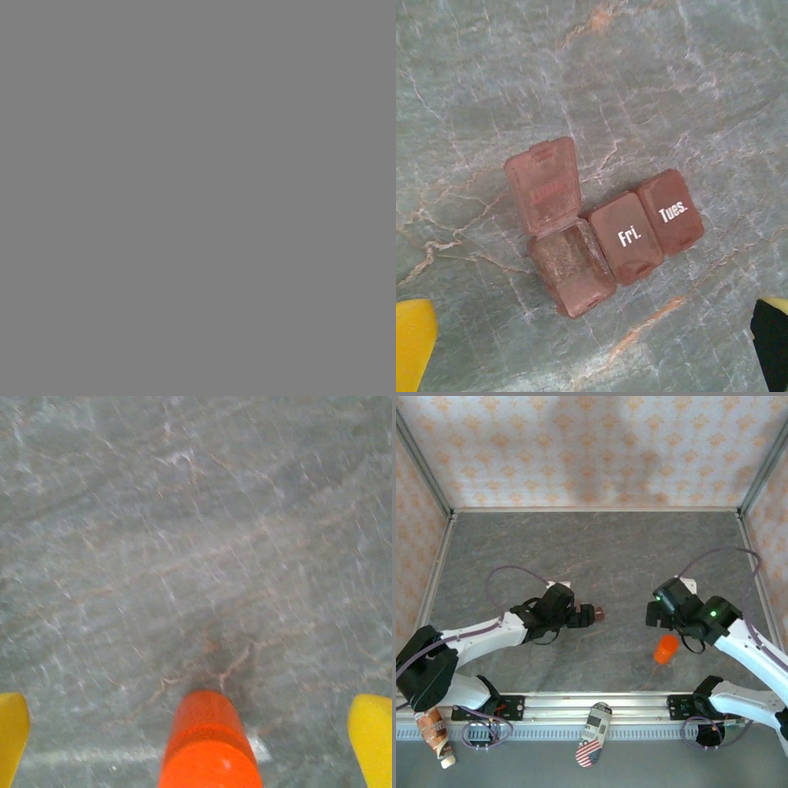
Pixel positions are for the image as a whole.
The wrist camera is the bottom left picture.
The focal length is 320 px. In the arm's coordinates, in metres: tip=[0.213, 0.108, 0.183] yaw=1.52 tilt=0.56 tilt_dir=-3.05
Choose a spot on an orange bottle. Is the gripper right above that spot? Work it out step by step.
Orange bottle: at (209, 748)
Going straight down, the gripper lands at: (207, 654)
Offset right in the image ≈ 0.005 m
Offset up in the image ≈ -0.034 m
Image right, in the arm's axes = (cos(yaw), sin(yaw)) = (cos(1.52), sin(1.52)) = (0.051, 0.999)
Image up, in the arm's axes = (-sin(yaw), cos(yaw)) = (-0.999, 0.051)
Move = offset right × image right + offset up × image up = 0.005 × (0.051, 0.999) + (-0.034) × (-0.999, 0.051) = (0.034, 0.003) m
Goal = tip + move = (0.213, 0.108) + (0.034, 0.003) = (0.247, 0.111) m
Length of the move = √(0.034² + 0.003²) = 0.034 m
Lined up (within 0.02 m)? 0.034 ≥ 0.02, so no
